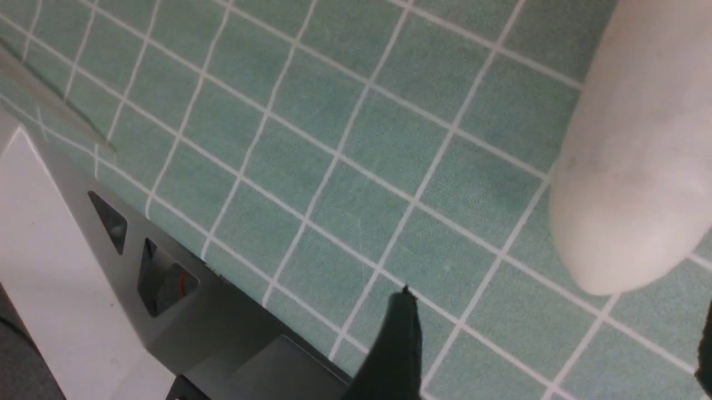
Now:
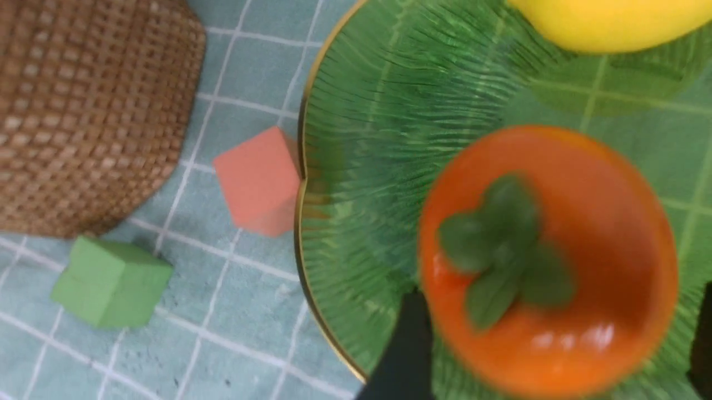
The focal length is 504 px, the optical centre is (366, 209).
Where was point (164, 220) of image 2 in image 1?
out of view
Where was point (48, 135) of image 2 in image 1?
out of view
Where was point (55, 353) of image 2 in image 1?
out of view
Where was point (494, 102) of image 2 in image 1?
out of view
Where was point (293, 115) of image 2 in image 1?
out of view
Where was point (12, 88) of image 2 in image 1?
out of view
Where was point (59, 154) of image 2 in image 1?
out of view
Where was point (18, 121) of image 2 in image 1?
out of view
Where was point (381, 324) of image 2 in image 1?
out of view
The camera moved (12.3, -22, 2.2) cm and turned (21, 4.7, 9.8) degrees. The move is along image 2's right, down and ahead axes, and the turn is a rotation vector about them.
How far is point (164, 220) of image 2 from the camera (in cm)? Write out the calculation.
Same point in image 1: out of view, so can't triangulate
Depth by eye ≈ 28.1 cm
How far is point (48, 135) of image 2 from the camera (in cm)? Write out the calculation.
Same point in image 1: out of view, so can't triangulate
Depth by eye ≈ 21.2 cm
